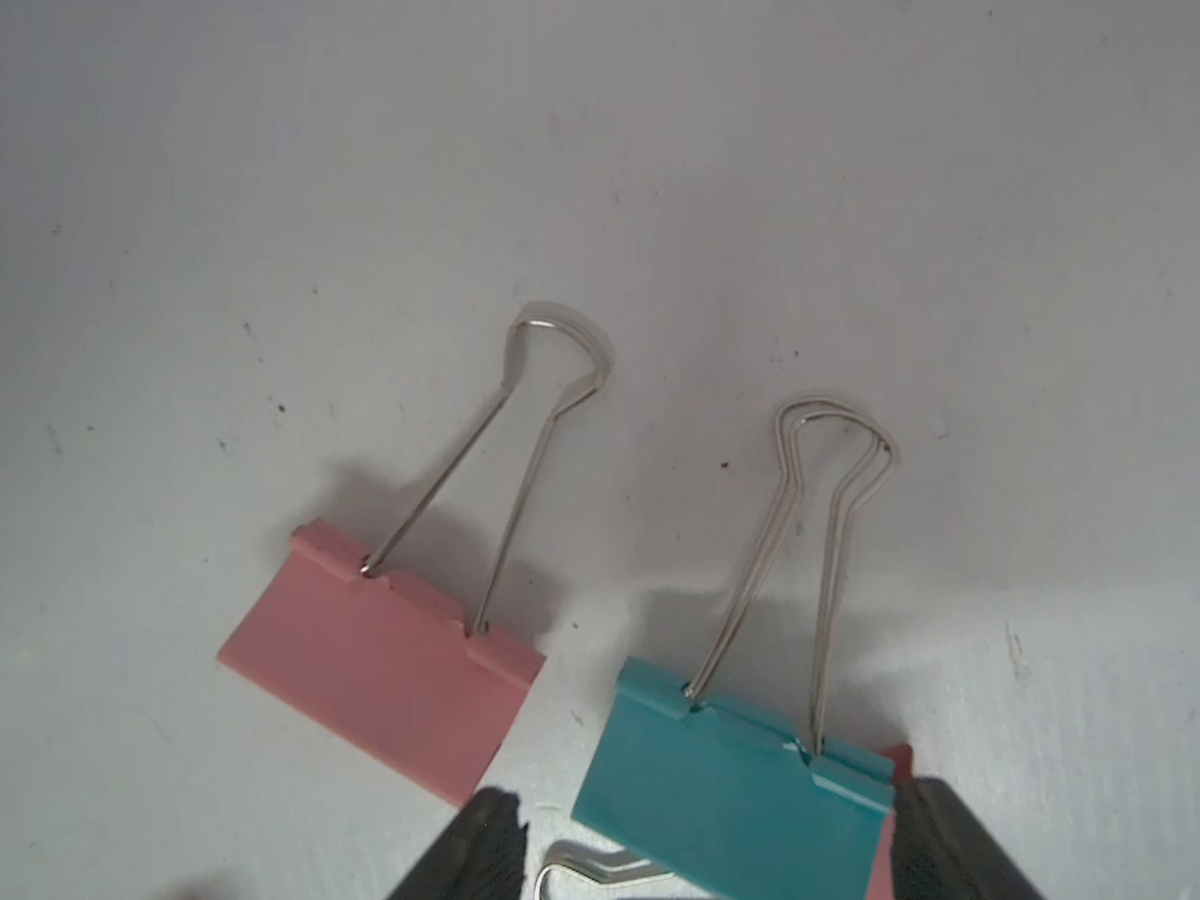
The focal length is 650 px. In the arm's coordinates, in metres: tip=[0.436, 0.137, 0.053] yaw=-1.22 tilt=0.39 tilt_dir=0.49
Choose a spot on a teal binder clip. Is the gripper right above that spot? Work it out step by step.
Teal binder clip: pixel (745, 825)
Spot straight below the gripper: (684, 730)
Error right in the image: about 0.010 m
Error up in the image: about -0.012 m
Image right, in the arm's axes = (cos(yaw), sin(yaw)) = (cos(-1.22), sin(-1.22)) = (0.344, -0.939)
Image up, in the arm's axes = (-sin(yaw), cos(yaw)) = (0.939, 0.344)
Move = error right * image right + error up * image up = 0.010 * (0.344, -0.939) + (-0.012) * (0.939, 0.344) = (-0.008, -0.014) m
Target = tip + move = (0.436, 0.137) + (-0.008, -0.014) = (0.428, 0.123) m
Distance to move = sqrt((-0.008)^2 + (-0.014)^2) = 0.016 m
Lined up (within 0.02 m)? 0.016 < 0.02, so yes
